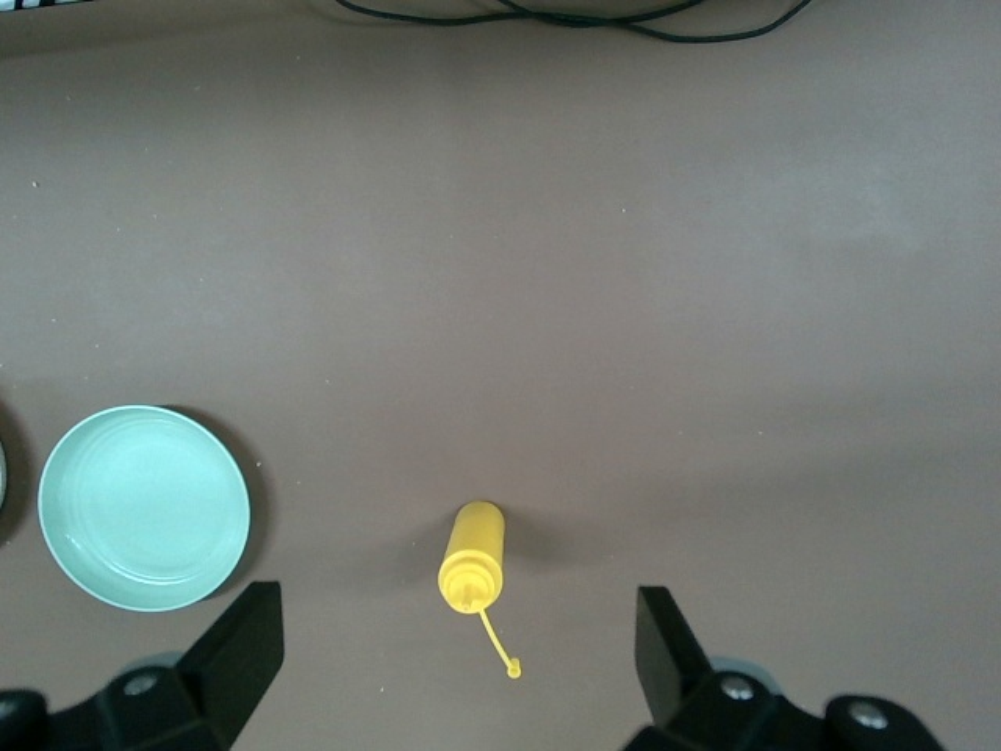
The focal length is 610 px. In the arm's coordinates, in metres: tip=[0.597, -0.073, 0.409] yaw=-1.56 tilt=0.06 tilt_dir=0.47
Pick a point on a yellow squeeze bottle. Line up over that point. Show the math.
Yellow squeeze bottle: at (471, 574)
Going straight down, the gripper lands at: (499, 413)
Error right in the picture ≈ -0.018 m
Error up in the picture ≈ -0.100 m
Picture right, in the arm's axes = (cos(yaw), sin(yaw)) = (cos(-1.56), sin(-1.56)) = (0.011, -1.000)
Picture up, in the arm's axes = (-sin(yaw), cos(yaw)) = (1.000, 0.011)
Move = error right × picture right + error up × picture up = -0.018 × (0.011, -1.000) + (-0.100) × (1.000, 0.011) = (-0.100, 0.017) m
Target = tip + move = (0.597, -0.073) + (-0.100, 0.017) = (0.497, -0.056) m
Length of the move = √((-0.100)² + 0.017²) = 0.101 m
Lined up to begin with (within 0.02 m)? 0.101 ≥ 0.02, so no
